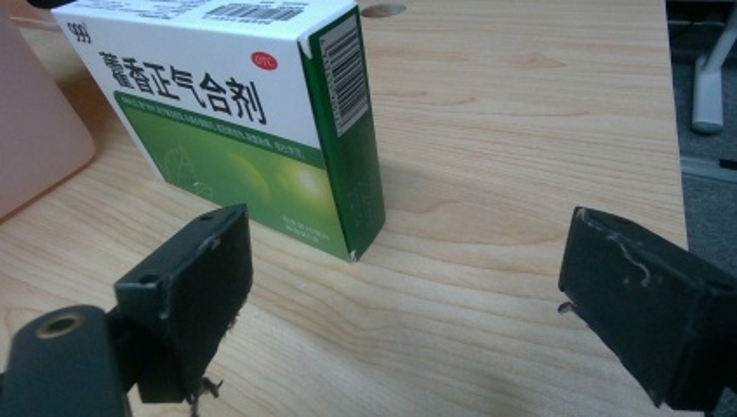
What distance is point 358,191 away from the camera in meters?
0.143

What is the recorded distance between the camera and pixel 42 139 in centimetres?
21.4

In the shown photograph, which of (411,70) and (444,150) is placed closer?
(444,150)

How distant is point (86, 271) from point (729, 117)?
1625 millimetres

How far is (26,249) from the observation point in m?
0.190

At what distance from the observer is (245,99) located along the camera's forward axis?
0.125 m

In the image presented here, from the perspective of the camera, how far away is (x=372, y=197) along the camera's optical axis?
15.4cm

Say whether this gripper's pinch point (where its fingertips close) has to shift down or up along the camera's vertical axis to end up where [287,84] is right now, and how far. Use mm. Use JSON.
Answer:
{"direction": "up", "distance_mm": 43}

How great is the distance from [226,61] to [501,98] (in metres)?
0.182

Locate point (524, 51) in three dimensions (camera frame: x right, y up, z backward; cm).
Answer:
(12.0, 12.1, -29.0)

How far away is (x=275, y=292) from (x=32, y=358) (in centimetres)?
10.3

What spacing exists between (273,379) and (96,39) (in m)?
0.152

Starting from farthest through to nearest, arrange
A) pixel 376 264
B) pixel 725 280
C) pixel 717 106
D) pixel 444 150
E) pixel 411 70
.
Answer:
pixel 717 106 > pixel 411 70 > pixel 444 150 > pixel 376 264 > pixel 725 280

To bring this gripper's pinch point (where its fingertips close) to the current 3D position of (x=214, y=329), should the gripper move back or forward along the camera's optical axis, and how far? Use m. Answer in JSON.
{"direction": "back", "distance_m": 0.037}

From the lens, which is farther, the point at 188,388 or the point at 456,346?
the point at 456,346

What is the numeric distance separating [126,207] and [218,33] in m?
0.138

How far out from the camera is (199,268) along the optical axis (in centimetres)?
7.0

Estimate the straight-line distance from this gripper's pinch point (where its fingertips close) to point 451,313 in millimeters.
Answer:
46

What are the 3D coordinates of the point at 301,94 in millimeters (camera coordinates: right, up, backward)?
(-19, 33, -110)

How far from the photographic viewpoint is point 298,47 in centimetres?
10.0

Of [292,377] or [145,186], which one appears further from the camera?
[145,186]

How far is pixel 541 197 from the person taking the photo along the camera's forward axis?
0.574 ft

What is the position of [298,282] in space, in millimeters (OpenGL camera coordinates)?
(-29, -30, -155)

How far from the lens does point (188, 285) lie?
6.6 cm

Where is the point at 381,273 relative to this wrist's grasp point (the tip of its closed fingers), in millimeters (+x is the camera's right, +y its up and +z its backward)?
(-3, -20, -41)

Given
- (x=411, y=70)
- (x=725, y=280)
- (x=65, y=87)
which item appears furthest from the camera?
(x=65, y=87)

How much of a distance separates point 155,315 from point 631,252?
0.281 ft
